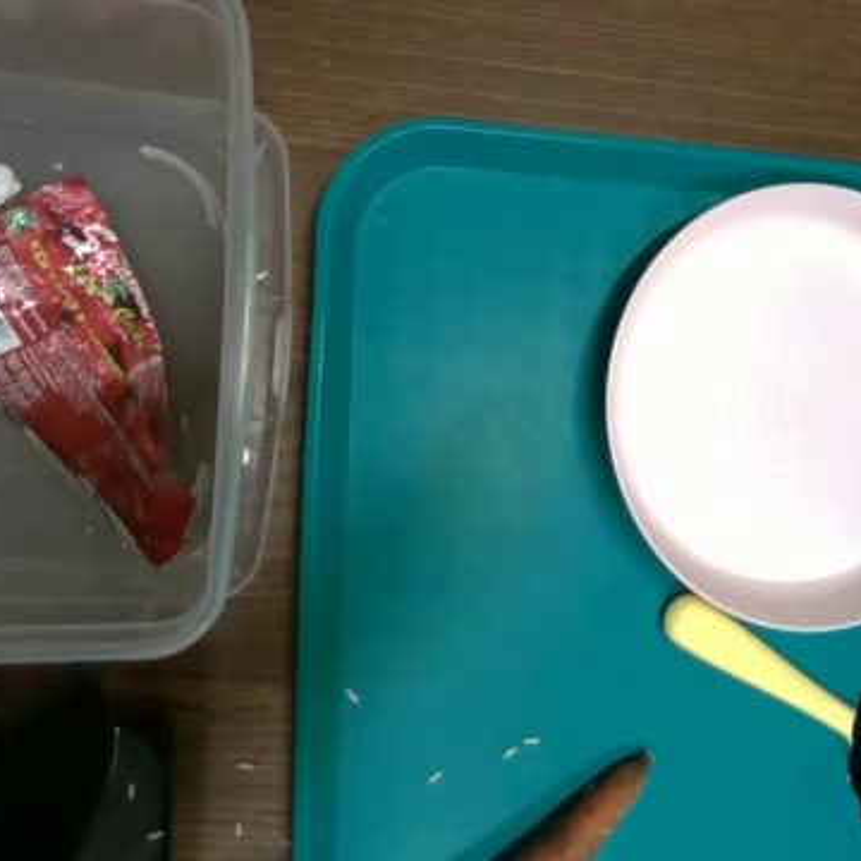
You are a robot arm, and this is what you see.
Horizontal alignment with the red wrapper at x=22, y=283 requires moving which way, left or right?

My answer: left.

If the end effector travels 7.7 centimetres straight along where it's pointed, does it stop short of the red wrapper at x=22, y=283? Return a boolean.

True

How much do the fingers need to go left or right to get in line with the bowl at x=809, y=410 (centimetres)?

Should be 14.3 centimetres right.

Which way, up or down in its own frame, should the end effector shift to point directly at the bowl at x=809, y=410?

To aim directly at the bowl at x=809, y=410, the end effector must shift, in its own frame, down.

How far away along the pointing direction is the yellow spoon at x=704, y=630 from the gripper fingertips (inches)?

7.3 inches from the fingertips.

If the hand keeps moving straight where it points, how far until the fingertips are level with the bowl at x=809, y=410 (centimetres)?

Estimated 24.2 centimetres.

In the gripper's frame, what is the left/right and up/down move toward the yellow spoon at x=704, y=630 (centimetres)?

It's 9.2 centimetres right and 14.5 centimetres down in the gripper's frame.

